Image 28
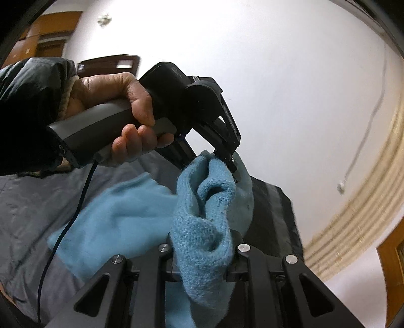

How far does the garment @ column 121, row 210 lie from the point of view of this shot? Its depth is about 28.2 cm.
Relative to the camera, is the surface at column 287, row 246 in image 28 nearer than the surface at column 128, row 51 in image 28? yes
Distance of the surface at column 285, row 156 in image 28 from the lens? The surface at column 285, row 156 in image 28 sits about 88.5 cm away.
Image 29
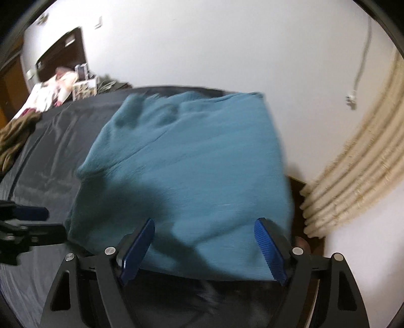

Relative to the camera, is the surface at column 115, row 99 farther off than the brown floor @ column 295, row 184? no
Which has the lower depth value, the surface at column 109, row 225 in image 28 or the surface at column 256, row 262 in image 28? Closer: the surface at column 256, row 262 in image 28
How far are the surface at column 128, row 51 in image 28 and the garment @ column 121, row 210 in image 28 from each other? About 151.6 cm, straight-line.
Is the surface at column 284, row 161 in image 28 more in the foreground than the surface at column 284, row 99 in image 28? no
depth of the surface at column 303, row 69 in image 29 It's roughly 49.1 cm from the lens.
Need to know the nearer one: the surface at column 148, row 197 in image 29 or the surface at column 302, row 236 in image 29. The surface at column 148, row 197 in image 29 is in front.
